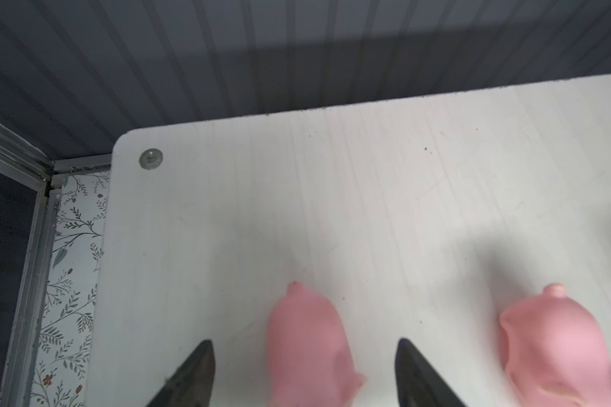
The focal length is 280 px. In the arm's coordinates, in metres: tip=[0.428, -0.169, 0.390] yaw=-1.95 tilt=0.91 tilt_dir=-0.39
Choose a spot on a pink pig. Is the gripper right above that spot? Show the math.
Pink pig: at (573, 397)
Where the gripper would land: (300, 354)
Offset right in the image ~ 0.089 m
Offset up in the image ~ -0.012 m
Image right, in the arm's axes = (cos(yaw), sin(yaw)) = (cos(-1.95), sin(-1.95)) = (-0.370, -0.929)
Image up, in the arm's axes = (-sin(yaw), cos(yaw)) = (0.929, -0.370)
Move = offset right * image right + offset up * image up = 0.089 * (-0.370, -0.929) + (-0.012) * (0.929, -0.370) = (-0.044, -0.078) m
Goal = tip + move = (0.428, -0.169) + (-0.044, -0.078) = (0.384, -0.247) m
Length of the move = sqrt((-0.044)**2 + (-0.078)**2) = 0.090 m
Lined up (within 0.02 m)? 0.090 >= 0.02, so no
